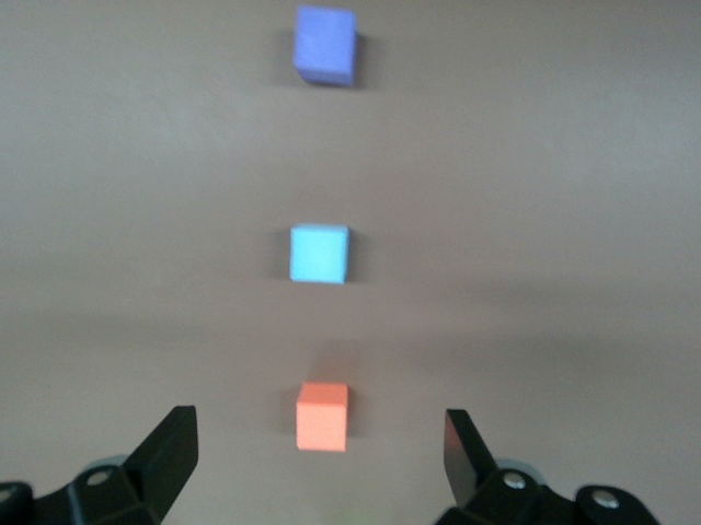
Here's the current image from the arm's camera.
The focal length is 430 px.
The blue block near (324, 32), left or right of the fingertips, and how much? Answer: Around 1.6 cm left.
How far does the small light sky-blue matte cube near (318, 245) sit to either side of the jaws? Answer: It's 2.6 cm left.
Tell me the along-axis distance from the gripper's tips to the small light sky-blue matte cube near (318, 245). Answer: Approximately 32.4 cm.
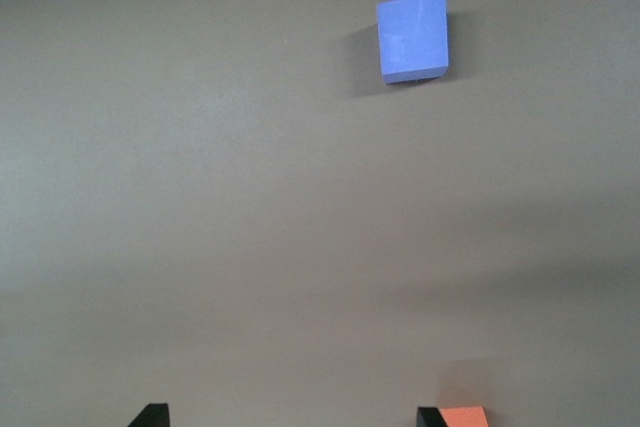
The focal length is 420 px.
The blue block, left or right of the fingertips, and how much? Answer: Around 9.1 cm right.
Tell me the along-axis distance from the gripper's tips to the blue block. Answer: Approximately 23.6 cm.
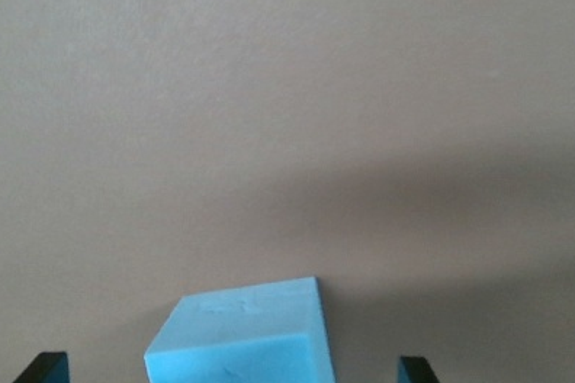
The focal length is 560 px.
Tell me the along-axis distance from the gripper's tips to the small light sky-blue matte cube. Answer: Approximately 1.9 cm.
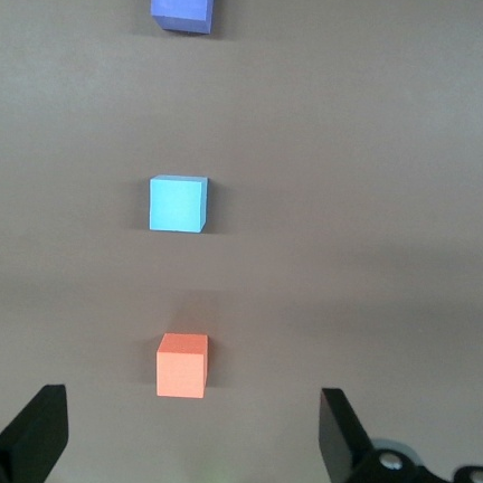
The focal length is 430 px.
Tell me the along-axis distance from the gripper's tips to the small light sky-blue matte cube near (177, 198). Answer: Approximately 34.1 cm.
